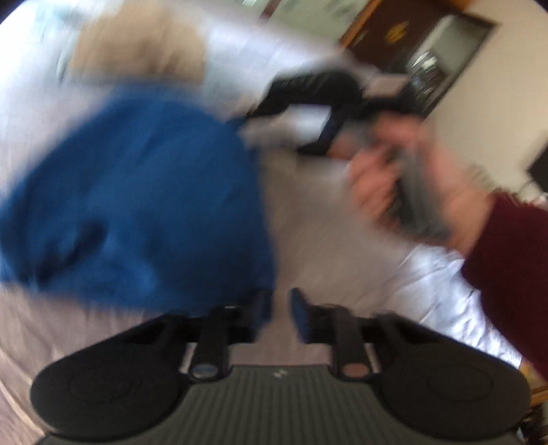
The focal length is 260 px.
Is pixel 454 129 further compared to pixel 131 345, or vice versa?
pixel 454 129

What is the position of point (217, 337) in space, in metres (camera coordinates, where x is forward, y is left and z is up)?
(0.075, 0.020, -0.032)

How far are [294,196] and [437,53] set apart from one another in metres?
3.230

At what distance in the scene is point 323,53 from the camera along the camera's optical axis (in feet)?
2.826

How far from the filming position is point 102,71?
19.4 centimetres

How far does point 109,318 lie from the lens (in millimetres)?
111

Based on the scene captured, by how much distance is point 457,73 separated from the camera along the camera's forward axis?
149.6 centimetres

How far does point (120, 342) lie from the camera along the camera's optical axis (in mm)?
64

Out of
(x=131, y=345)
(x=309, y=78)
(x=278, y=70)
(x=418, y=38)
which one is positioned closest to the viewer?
(x=131, y=345)

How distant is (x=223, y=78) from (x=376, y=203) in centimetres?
30.4

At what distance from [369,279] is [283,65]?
0.690 m

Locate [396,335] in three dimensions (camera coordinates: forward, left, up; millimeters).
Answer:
(74, -38, -33)

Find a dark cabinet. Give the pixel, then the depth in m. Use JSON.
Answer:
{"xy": [382, 42], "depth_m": 1.770}

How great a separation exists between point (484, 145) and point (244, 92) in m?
1.860

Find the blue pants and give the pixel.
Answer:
[144, 202]

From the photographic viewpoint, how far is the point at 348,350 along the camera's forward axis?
68 millimetres

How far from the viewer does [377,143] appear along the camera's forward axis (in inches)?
6.79

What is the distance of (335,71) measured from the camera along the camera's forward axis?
0.154 m

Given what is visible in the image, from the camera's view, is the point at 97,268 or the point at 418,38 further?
the point at 418,38
